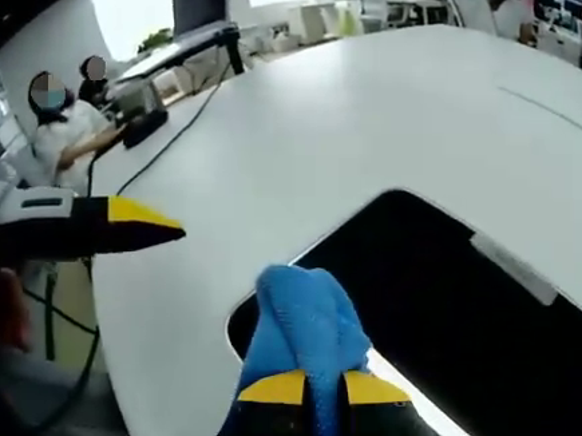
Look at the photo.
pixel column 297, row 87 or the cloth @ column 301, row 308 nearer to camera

cloth @ column 301, row 308

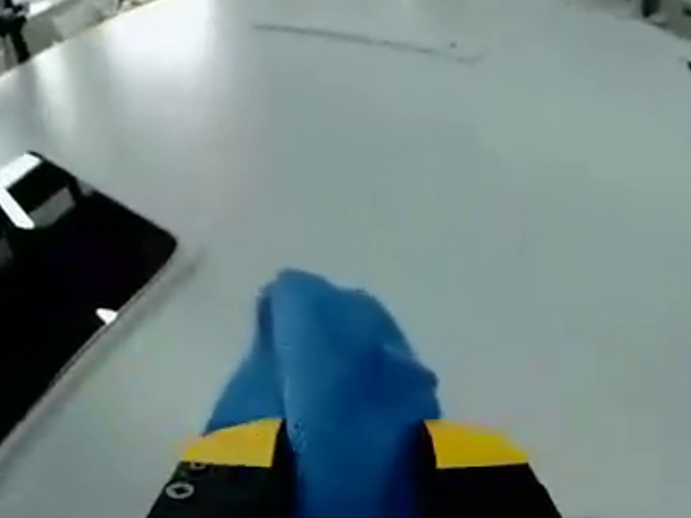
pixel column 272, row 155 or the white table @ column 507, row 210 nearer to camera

white table @ column 507, row 210

